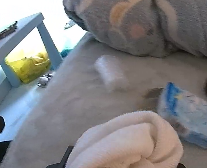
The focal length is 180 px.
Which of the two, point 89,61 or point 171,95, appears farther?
point 89,61

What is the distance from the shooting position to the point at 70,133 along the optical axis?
0.199 m

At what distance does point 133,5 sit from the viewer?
24.4 cm

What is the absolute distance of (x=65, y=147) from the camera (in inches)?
7.24

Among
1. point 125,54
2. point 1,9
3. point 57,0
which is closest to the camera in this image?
point 125,54

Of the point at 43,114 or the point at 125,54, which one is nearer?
the point at 43,114

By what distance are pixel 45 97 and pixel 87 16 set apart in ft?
0.478

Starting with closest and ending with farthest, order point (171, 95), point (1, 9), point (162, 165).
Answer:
point (162, 165), point (171, 95), point (1, 9)

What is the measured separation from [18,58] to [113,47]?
1.042 metres

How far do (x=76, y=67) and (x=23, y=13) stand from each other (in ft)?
4.638

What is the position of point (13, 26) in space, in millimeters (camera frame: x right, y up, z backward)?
(-403, 264, -690)

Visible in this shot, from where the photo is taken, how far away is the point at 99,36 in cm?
28.7

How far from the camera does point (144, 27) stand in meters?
0.259

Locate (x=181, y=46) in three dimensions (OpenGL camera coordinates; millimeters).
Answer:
(127, 65, -268)

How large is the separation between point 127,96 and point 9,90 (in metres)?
1.222

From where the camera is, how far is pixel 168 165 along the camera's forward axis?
2.82 inches

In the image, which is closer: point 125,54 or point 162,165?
point 162,165

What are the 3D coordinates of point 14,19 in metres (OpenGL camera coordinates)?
(-0.749, 0.554, -1.286)

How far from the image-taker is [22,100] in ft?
3.486

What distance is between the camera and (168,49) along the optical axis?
0.290m

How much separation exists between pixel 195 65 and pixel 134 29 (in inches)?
4.50

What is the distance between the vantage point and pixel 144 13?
251 millimetres
